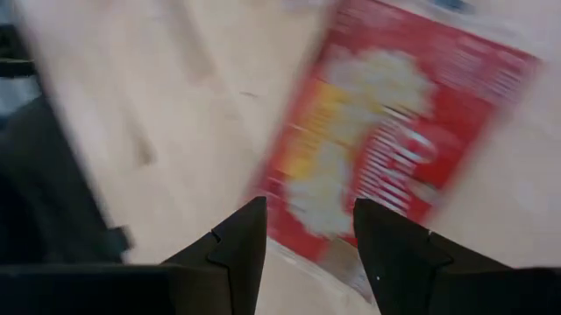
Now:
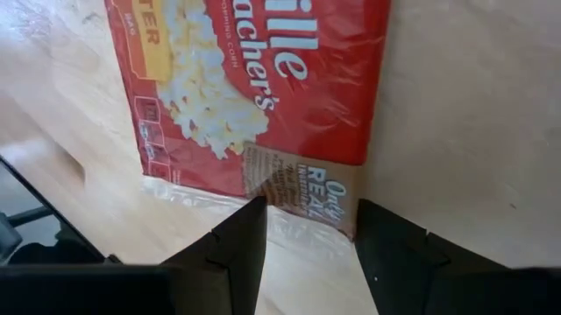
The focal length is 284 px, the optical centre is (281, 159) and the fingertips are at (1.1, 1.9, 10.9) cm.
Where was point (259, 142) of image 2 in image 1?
[345, 239]
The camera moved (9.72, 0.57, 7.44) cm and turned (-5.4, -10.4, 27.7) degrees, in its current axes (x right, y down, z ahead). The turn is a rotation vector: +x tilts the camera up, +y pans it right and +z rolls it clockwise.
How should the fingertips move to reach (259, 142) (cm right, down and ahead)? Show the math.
In image 1: (345, 239)
Lens distortion: small
Corrected for the turn = (345, 239) rotated by (5.4, 10.4, -27.7) degrees = (424, 163)
Parallax in x = 424 - 259 = 165 px
Pixels from centre = 424 - 281 = 143 px
Depth = (focal length · move right - pixels from centre · move ahead) / parallax = (284 · 9.72 - 143 · 7.44) / 165 = (2760.48 - 1063.92) / 165 = 1696.56 / 165 = 10.3 cm
Right of the camera = (x - centre x) · depth / focal length = (259 - 281) · 10.3 / 284 = -0.8 cm
Down from the camera = (y - centre y) · depth / focal length = (142 - 159) · 10.3 / 284 = -0.6 cm
Offset = (right, down, depth) - fingertips = (-0.8, -0.6, 10.3) - (1.1, 1.9, 10.9) = (-1.9, -2.5, -0.6) cm
Between the fingers? no
